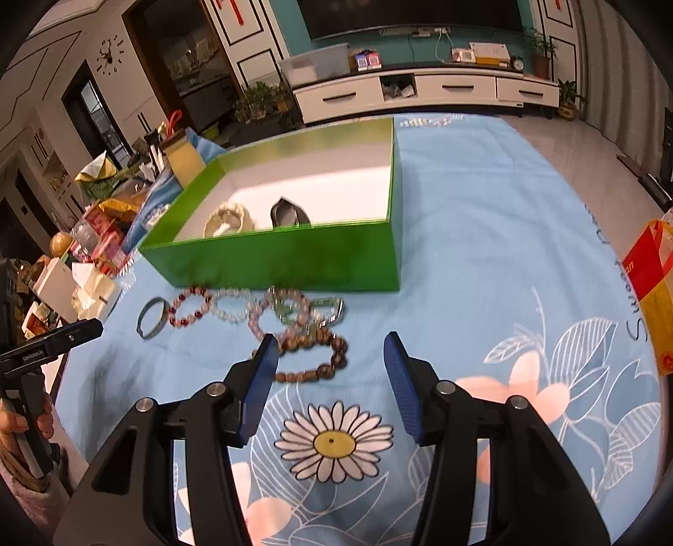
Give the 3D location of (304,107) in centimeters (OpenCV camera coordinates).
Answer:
(-20.4, -119.0, 157.3)

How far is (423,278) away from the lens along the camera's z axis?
0.203 m

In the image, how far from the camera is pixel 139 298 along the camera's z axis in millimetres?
299

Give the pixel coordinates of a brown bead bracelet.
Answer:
(313,357)

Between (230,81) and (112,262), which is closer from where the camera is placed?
(112,262)

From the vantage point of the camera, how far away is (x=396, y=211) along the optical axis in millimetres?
182

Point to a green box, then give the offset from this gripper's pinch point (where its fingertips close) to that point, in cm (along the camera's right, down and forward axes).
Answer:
(295, 256), offset (-2.9, -4.9, 6.0)

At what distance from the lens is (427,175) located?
294 millimetres

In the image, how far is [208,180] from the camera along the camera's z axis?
13.52 inches

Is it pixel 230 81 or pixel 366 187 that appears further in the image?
pixel 230 81

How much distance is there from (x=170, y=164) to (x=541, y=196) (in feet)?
2.105

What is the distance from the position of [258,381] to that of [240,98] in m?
2.343

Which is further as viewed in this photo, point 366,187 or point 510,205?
point 366,187

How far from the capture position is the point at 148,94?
63.86 inches

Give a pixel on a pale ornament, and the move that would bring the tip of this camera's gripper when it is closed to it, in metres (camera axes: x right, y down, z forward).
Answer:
(227,221), offset (-0.137, -0.104, 0.182)

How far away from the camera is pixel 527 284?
16.8cm

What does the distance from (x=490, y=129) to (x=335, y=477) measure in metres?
0.523

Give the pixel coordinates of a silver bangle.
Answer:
(152, 317)

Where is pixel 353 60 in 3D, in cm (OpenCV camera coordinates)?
(14.5, -150.1, 135.9)

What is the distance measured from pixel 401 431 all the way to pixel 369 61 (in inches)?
76.56

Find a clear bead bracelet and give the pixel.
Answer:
[231, 305]

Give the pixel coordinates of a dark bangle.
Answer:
[288, 214]

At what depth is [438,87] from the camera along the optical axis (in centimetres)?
131.3
